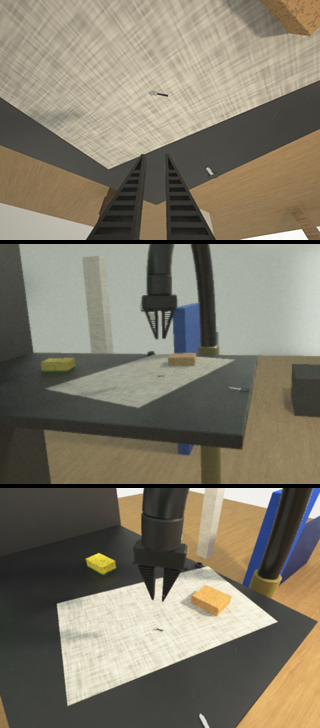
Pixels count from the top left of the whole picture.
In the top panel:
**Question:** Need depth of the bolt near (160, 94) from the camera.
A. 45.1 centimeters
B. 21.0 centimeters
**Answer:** B. 21.0 centimeters

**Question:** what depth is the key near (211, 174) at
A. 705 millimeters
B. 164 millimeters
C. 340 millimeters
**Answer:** C. 340 millimeters

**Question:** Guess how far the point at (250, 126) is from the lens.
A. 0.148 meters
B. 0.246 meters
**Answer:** B. 0.246 meters

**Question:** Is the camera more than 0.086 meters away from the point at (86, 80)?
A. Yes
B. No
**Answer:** A. Yes

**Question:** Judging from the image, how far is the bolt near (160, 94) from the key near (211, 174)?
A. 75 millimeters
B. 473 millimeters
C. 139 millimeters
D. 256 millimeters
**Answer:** D. 256 millimeters

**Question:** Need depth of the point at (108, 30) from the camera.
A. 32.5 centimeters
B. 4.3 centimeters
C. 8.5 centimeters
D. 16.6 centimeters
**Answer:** D. 16.6 centimeters

